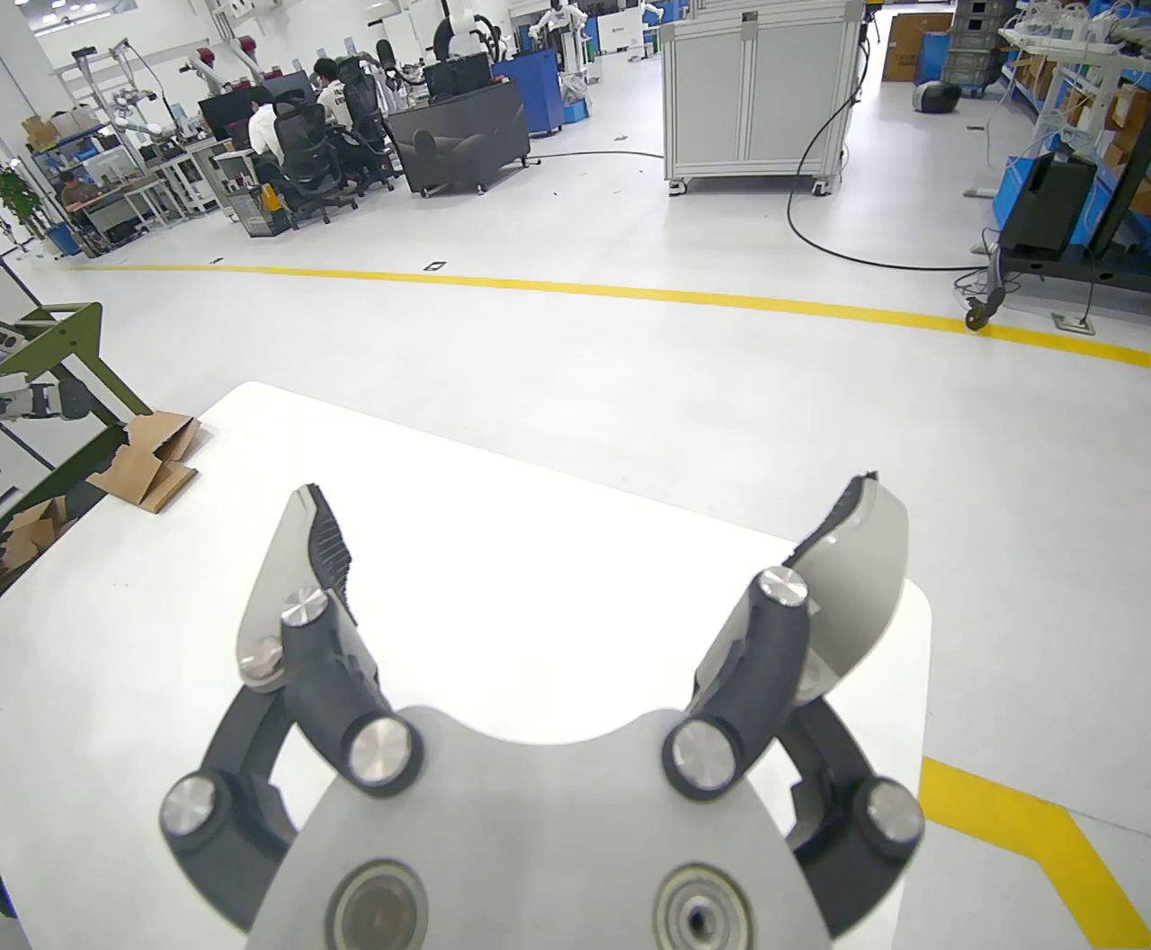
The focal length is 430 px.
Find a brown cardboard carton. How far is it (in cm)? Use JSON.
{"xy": [146, 473], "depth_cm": 58.6}
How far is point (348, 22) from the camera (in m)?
3.777
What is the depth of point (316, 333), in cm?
204.4
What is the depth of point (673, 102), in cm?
226.0
